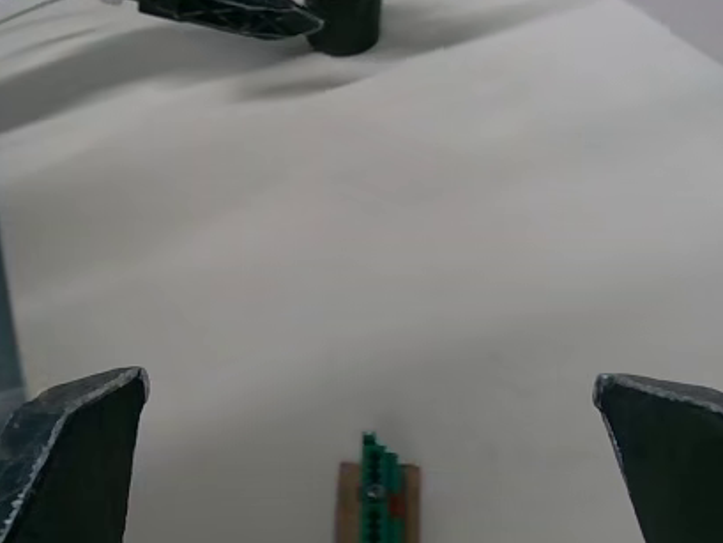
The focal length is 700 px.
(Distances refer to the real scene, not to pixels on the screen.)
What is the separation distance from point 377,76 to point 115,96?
15.1 cm

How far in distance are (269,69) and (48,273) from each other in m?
0.177

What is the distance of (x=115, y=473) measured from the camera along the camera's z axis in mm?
85

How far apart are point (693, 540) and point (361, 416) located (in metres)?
0.176

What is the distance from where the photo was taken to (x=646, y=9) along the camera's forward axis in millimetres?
435

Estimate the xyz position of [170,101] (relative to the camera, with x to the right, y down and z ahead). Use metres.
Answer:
(-0.108, -0.095, 0.397)

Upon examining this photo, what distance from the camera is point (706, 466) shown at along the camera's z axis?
78 millimetres

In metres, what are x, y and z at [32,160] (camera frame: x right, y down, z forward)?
(-0.176, -0.059, 0.369)

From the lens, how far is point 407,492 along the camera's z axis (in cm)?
22.5

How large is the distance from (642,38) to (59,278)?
343 mm

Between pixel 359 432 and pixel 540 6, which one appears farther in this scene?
pixel 540 6

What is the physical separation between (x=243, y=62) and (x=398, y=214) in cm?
16.2

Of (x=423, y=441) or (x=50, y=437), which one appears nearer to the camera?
(x=50, y=437)

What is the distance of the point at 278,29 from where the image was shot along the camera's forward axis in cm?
38.4

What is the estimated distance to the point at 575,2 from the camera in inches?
17.47

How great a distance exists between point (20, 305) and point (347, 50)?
0.230 m

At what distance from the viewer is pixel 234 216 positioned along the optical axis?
0.328 m

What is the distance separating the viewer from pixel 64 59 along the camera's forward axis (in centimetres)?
43.6

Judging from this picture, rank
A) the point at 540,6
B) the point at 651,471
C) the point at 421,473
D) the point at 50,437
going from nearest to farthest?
the point at 50,437 < the point at 651,471 < the point at 421,473 < the point at 540,6

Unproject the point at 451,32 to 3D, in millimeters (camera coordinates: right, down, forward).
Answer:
(53, -141, 426)

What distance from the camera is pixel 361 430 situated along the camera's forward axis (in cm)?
24.7

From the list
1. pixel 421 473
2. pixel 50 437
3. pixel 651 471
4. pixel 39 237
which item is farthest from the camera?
pixel 39 237

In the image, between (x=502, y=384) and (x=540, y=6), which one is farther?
(x=540, y=6)
